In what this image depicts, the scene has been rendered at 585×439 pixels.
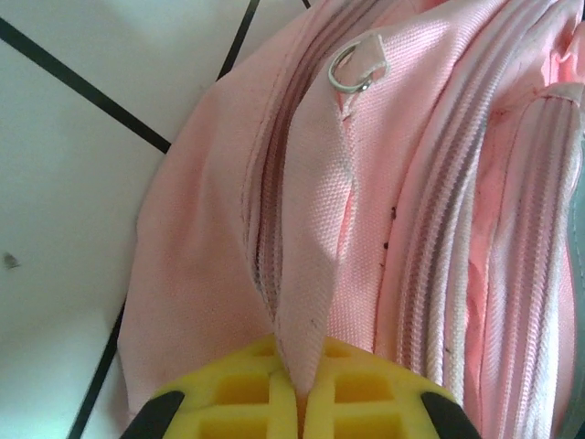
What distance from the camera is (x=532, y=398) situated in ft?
0.389

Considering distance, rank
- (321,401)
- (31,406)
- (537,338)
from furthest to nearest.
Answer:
(537,338) → (31,406) → (321,401)

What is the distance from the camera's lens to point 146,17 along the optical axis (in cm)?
10.0

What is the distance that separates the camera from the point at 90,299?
94mm

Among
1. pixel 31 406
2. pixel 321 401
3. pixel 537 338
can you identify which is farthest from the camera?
pixel 537 338

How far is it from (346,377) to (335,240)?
2.7 cm

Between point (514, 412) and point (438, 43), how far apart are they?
121mm

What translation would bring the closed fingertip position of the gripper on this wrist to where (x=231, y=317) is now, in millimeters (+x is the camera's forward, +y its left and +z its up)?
(4, 17, 8)

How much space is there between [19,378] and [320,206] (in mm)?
78

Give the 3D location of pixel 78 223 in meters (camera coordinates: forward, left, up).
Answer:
(0.089, 0.053, 0.000)

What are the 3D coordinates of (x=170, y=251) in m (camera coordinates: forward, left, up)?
(0.102, 0.034, -0.009)

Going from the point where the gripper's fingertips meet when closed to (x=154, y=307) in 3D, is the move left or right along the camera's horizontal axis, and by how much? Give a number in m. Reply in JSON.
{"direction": "left", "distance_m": 0.039}

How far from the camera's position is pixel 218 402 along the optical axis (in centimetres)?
6.5

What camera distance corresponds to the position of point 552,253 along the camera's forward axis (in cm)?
12.2

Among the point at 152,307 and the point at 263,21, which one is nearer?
the point at 152,307

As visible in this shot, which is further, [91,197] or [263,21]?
[263,21]

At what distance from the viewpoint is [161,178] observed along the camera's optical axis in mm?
104

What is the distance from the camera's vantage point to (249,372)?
0.235ft

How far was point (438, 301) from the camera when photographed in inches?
3.96

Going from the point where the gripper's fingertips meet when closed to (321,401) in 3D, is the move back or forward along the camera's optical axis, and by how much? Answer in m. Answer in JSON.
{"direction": "back", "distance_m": 0.032}

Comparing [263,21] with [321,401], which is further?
[263,21]

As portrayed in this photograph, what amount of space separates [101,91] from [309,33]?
0.061 metres

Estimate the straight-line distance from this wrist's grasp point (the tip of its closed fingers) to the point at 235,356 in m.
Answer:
0.021

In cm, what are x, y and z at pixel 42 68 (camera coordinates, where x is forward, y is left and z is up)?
(8.1, 5.6, 3.5)

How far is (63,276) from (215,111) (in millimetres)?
60

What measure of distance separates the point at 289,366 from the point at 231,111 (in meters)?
0.070

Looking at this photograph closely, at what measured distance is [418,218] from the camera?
10.4 cm
